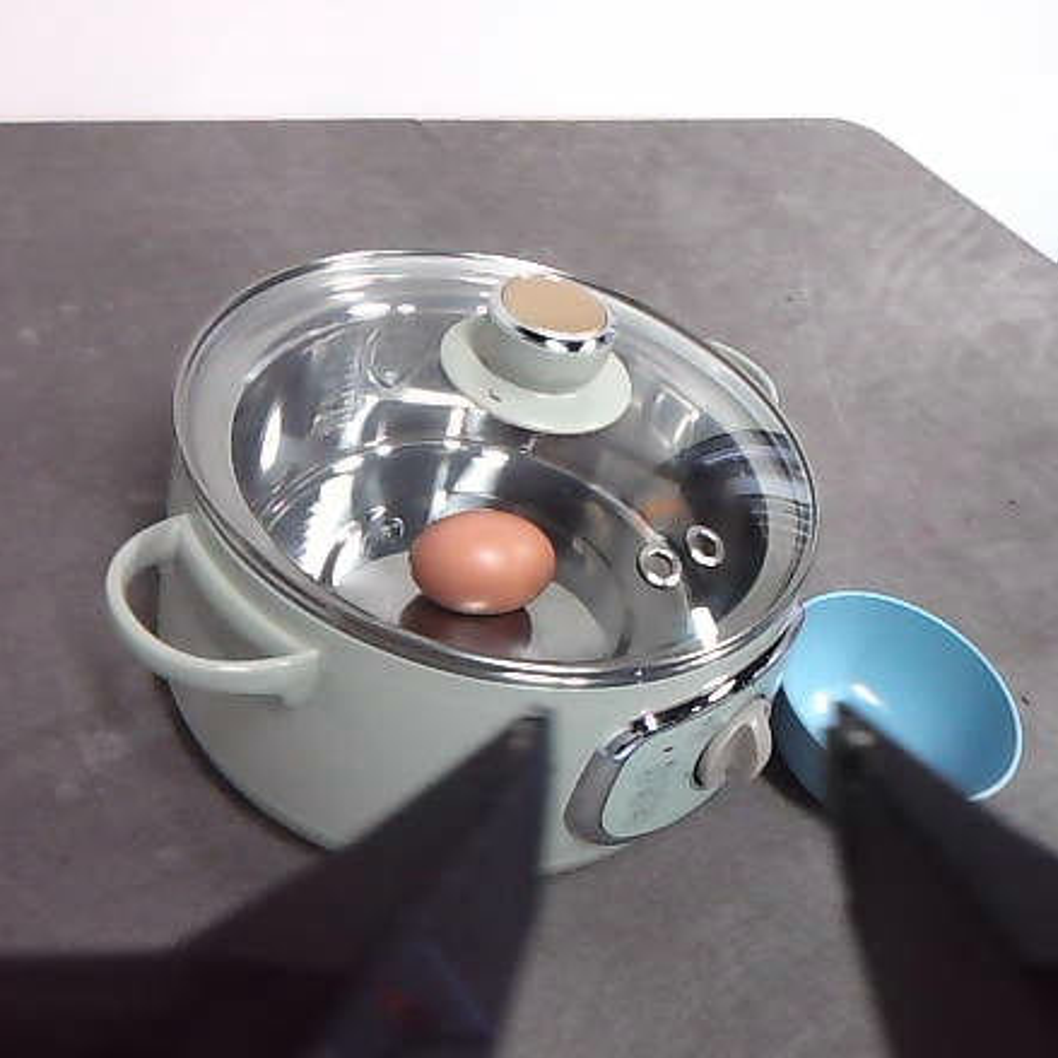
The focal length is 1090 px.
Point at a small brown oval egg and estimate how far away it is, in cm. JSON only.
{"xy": [483, 557], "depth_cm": 45.9}
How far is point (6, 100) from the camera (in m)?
0.711
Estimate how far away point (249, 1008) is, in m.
0.060
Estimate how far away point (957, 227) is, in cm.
105.4
